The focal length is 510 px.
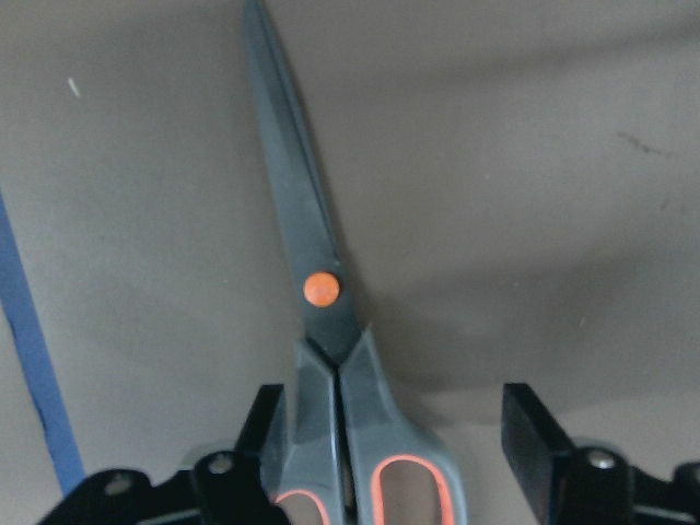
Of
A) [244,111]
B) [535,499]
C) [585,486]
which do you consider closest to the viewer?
[585,486]

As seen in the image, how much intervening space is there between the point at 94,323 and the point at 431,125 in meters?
0.124

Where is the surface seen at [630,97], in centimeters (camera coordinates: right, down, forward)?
(8.1, -4.8, 14.8)

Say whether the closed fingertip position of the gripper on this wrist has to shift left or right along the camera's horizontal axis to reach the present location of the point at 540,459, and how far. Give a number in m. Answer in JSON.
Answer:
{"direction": "right", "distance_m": 0.033}

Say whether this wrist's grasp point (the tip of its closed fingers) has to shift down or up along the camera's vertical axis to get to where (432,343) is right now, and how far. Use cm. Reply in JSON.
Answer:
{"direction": "up", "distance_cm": 3.2}

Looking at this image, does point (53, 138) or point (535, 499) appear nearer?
point (535, 499)

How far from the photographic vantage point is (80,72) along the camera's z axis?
0.150 m

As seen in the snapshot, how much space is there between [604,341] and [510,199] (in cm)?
5.6

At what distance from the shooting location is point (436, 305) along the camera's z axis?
0.528 feet

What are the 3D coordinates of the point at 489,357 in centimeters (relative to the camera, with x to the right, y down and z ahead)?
(4.4, 3.1, 16.4)

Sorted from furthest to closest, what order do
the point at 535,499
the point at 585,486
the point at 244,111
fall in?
the point at 244,111, the point at 535,499, the point at 585,486

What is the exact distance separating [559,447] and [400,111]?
0.099 metres

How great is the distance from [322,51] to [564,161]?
3.10 inches

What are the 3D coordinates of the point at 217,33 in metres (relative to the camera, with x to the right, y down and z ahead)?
(-0.040, -0.066, 0.147)

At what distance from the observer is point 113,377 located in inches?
6.58

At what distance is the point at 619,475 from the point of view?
104 mm

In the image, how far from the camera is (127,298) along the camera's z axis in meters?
0.162

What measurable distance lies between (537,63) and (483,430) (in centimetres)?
11.6

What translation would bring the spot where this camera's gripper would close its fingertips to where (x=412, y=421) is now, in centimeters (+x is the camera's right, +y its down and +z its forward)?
(0.7, -0.5, 0.7)

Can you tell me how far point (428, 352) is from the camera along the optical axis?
16.4 cm

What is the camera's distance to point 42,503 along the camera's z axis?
17.6 centimetres

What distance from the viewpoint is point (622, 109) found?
0.487 feet

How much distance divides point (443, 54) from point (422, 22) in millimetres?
11

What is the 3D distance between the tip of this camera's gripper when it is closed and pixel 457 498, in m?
0.029

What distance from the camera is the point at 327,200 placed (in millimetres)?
155

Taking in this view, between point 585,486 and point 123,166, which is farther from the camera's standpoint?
point 123,166
